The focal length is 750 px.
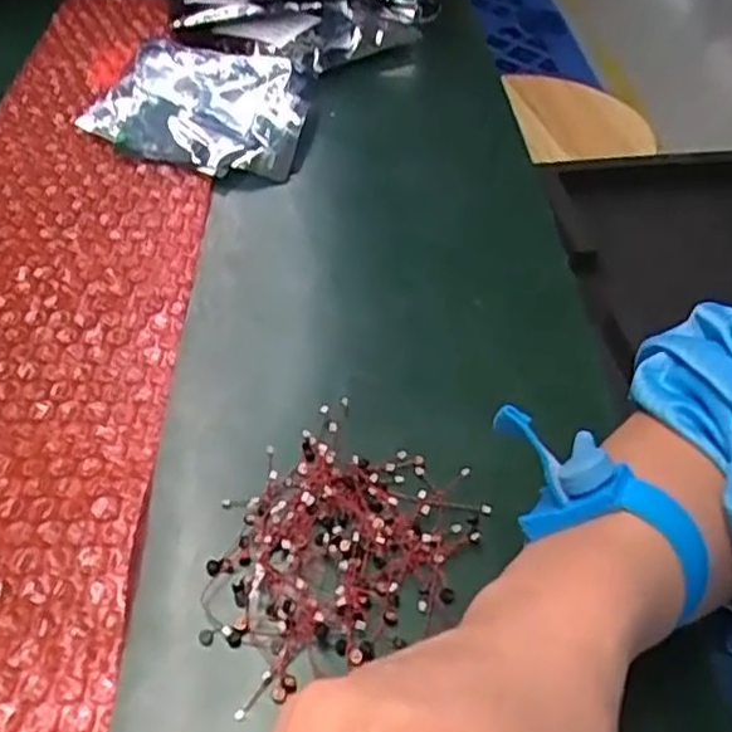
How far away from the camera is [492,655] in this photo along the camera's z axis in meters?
0.152

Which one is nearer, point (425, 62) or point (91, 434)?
point (91, 434)

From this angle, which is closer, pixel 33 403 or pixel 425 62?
pixel 33 403

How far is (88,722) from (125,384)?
0.454ft

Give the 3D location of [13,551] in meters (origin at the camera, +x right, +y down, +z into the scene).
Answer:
(-0.125, 0.066, 0.266)

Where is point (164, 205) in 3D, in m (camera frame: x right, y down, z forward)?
(-0.109, -0.086, 0.405)

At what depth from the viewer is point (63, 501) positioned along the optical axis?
0.280 meters

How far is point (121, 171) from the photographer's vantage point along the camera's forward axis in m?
0.419

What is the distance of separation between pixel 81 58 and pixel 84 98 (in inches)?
2.17

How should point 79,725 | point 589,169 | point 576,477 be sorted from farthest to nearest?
point 589,169
point 79,725
point 576,477

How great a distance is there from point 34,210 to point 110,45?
0.594 feet

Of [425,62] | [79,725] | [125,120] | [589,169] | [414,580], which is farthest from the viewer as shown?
[589,169]

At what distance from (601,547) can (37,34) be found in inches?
20.13

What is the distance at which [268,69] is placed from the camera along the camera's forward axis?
0.464 metres

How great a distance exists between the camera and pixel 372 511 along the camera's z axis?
0.289 m

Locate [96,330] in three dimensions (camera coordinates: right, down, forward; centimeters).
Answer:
(-12.3, -1.6, 34.3)

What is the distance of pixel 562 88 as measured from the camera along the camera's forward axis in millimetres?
1129

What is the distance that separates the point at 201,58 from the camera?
475 mm

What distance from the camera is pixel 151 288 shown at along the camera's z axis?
14.33 inches

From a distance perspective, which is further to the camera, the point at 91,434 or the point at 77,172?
the point at 77,172

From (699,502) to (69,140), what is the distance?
388 mm

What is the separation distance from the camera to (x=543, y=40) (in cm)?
189.1

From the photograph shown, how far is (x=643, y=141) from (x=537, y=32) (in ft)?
2.102
